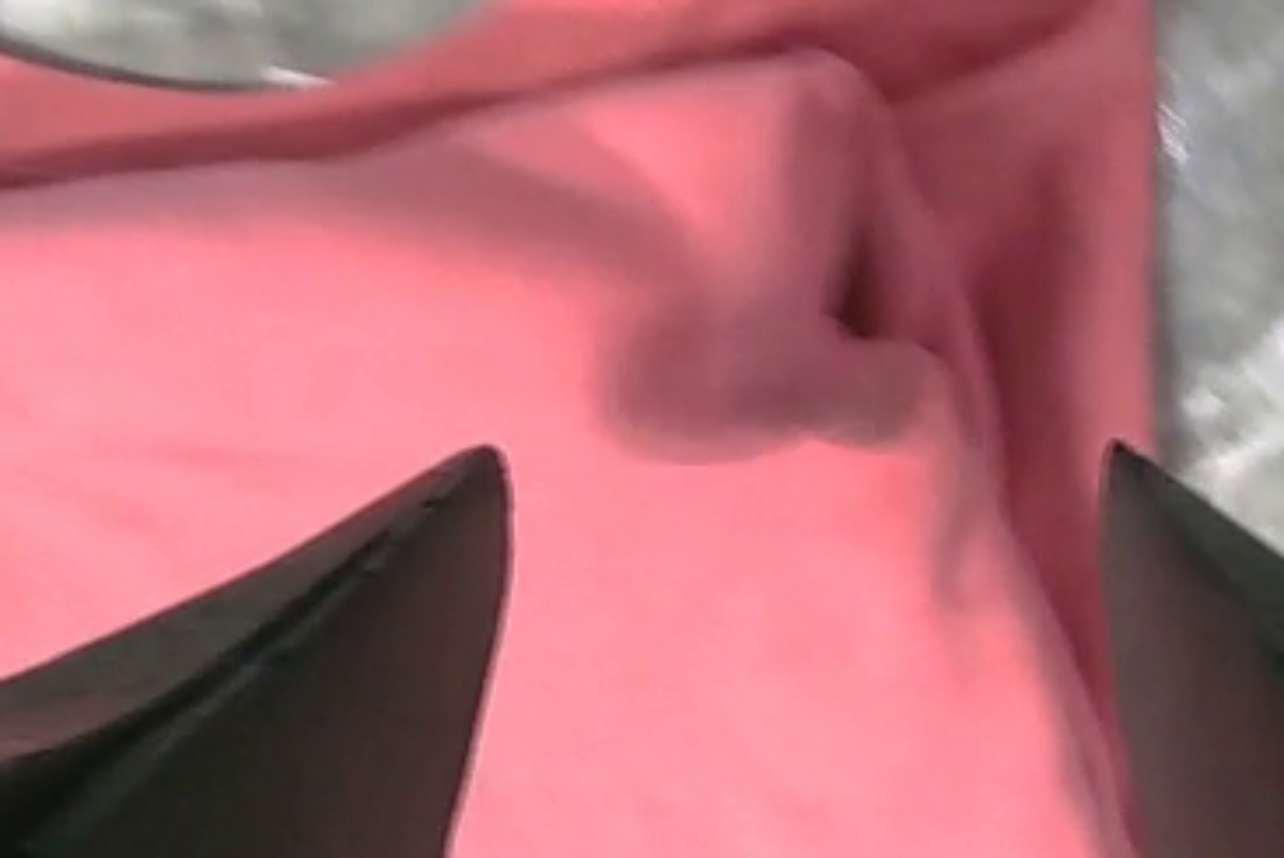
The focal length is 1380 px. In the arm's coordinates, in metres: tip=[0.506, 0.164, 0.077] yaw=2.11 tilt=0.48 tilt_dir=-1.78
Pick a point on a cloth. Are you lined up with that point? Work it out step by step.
Cloth: at (753, 225)
Spot straight below the gripper: (826, 437)
Gap right in the image ~ -0.013 m
Gap up in the image ~ 0.019 m
Image right, in the arm's axes = (cos(yaw), sin(yaw)) = (cos(2.11), sin(2.11)) = (-0.513, 0.858)
Image up, in the arm's axes = (-sin(yaw), cos(yaw)) = (-0.858, -0.513)
Move = gap right * image right + gap up * image up = -0.013 * (-0.513, 0.858) + 0.019 * (-0.858, -0.513) = (-0.010, -0.021) m
New position = tip + move = (0.506, 0.164) + (-0.010, -0.021) = (0.496, 0.143) m
Length of the move = sqrt((-0.010)**2 + (-0.021)**2) = 0.023 m
Lined up (within 0.02 m)? 0.023 >= 0.02, so no
